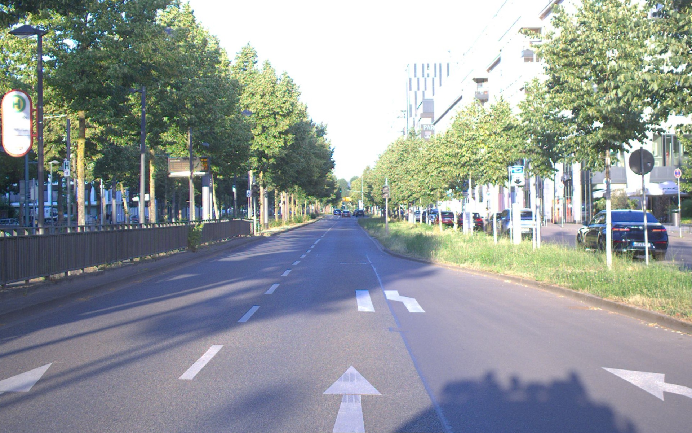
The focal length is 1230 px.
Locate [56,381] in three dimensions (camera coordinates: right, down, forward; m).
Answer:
(-2.62, 1.53, 11.27)

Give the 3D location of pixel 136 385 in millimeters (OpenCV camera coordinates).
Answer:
(-1873, 1551, 11145)

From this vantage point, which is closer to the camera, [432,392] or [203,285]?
[432,392]

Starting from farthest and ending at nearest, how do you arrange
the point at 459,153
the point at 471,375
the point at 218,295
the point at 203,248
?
the point at 459,153, the point at 203,248, the point at 218,295, the point at 471,375

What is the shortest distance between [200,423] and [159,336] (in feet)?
21.0

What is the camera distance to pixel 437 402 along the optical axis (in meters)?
10.2

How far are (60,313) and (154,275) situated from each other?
9056 mm

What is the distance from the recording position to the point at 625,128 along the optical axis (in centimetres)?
2665

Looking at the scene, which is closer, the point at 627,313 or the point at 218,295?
the point at 627,313

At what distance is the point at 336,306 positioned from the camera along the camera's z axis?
2072 cm

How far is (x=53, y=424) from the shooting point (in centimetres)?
903

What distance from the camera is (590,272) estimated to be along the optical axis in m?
28.2

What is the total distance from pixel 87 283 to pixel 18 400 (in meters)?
13.6

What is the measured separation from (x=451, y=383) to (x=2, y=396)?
3.98 metres

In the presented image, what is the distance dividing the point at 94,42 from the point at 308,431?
61.9ft

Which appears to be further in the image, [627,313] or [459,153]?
[459,153]

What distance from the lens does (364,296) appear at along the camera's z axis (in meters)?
23.1

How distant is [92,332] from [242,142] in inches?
1594

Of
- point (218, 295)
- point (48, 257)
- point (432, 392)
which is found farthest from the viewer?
point (218, 295)

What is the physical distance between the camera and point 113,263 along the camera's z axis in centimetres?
2666

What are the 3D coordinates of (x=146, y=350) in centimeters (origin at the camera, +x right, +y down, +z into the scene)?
(-222, 154, 1386)

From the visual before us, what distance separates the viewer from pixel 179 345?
14335 mm

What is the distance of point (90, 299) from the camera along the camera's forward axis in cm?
2102
